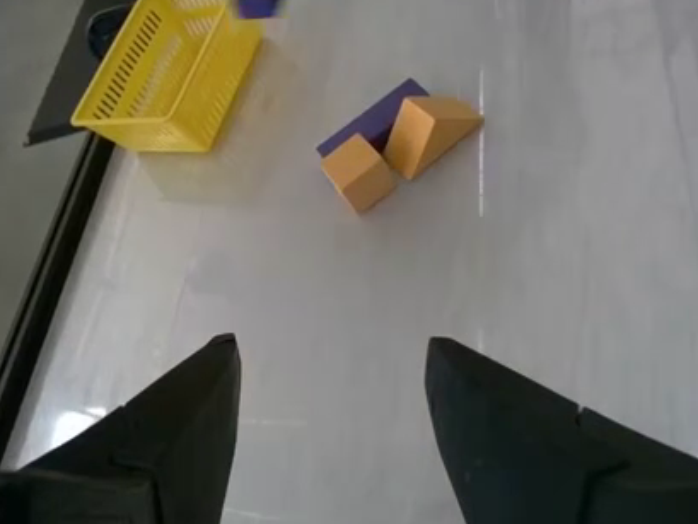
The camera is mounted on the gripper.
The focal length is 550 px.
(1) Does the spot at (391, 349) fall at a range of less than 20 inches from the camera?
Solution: yes
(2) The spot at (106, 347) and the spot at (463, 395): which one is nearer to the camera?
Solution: The spot at (463, 395) is closer.
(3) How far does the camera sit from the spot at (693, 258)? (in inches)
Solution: Looks like 10.4 inches.
